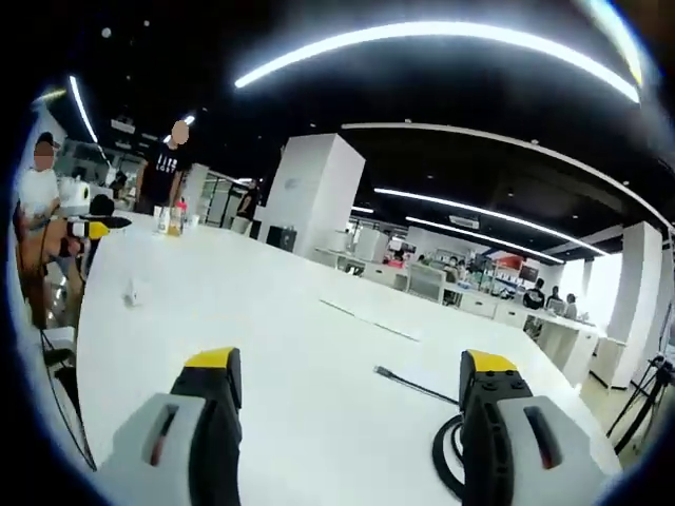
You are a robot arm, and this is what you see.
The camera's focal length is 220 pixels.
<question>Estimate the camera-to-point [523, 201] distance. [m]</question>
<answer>3.39 m</answer>
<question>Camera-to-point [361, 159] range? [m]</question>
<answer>3.87 m</answer>
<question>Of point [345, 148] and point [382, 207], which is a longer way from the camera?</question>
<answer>point [382, 207]</answer>
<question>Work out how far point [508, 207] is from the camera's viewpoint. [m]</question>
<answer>3.88 m</answer>
